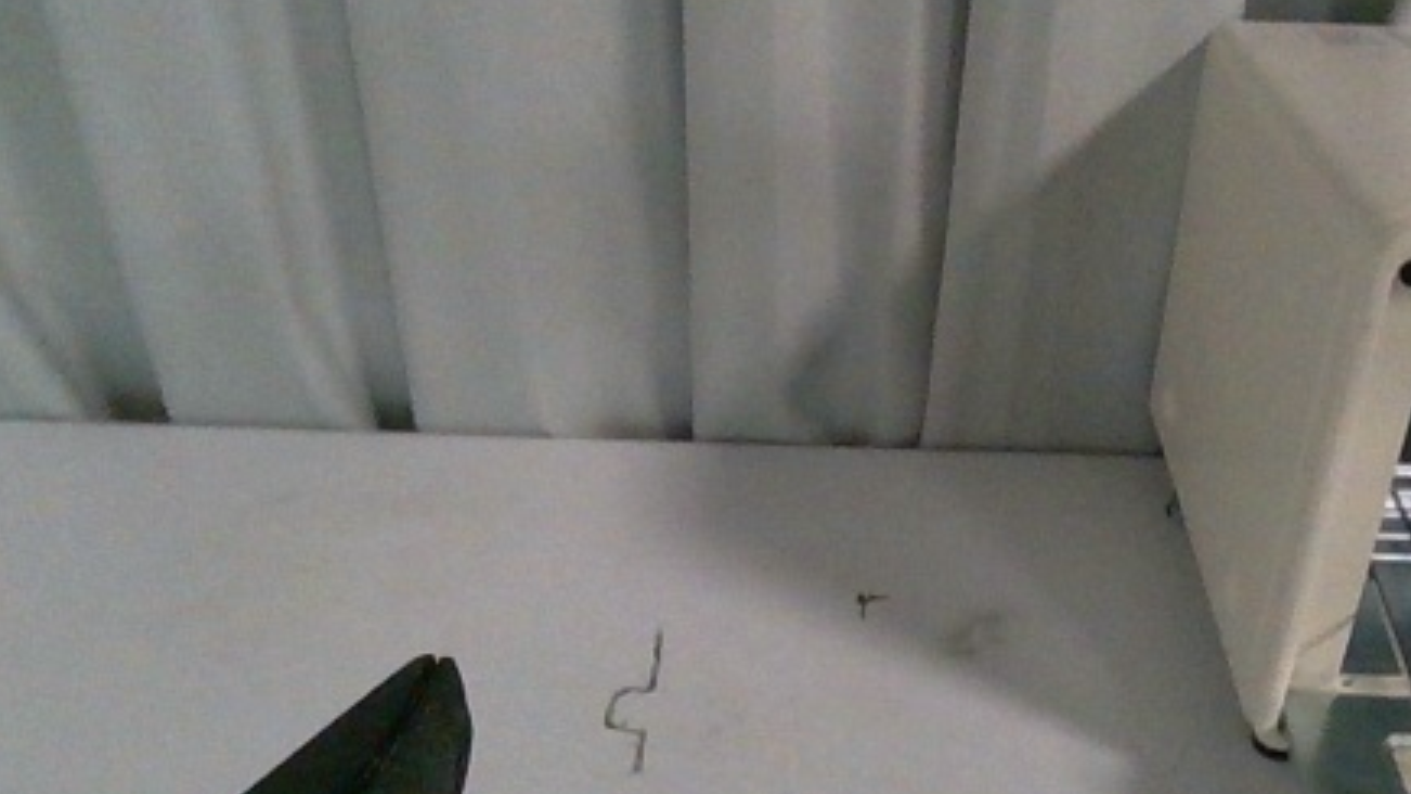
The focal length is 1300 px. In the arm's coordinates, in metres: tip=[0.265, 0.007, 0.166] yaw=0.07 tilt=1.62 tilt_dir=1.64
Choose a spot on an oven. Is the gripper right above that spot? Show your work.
Oven: pixel (1341, 340)
Going straight down, the gripper lands: below the image
Offset right in the image ≈ 0.126 m
Offset up in the image ≈ 0.231 m
Image right, in the arm's axes = (cos(yaw), sin(yaw)) = (cos(0.07), sin(0.07)) = (0.998, 0.070)
Image up, in the arm's axes = (-sin(yaw), cos(yaw)) = (-0.070, 0.998)
Move = offset right * image right + offset up * image up = 0.126 * (0.998, 0.070) + 0.231 * (-0.070, 0.998) = (0.110, 0.239) m
Goal = tip + move = (0.265, 0.007) + (0.110, 0.239) = (0.375, 0.246) m
Length of the move = sqrt(0.110^2 + 0.239^2) = 0.263 m
Lined up (within 0.02 m)? 0.263 >= 0.02, so no
